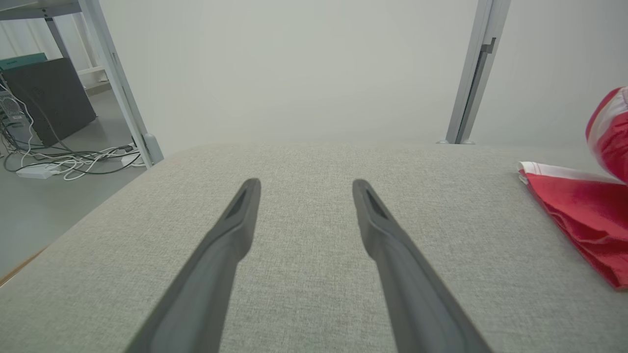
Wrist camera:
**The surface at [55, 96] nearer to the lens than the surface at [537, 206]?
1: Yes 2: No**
2

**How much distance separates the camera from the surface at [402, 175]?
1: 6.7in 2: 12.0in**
2

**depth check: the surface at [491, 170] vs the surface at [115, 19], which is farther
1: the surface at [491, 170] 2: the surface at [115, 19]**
2

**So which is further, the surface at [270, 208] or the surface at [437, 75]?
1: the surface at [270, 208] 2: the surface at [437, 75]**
2

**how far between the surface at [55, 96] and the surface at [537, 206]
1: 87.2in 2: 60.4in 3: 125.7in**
1

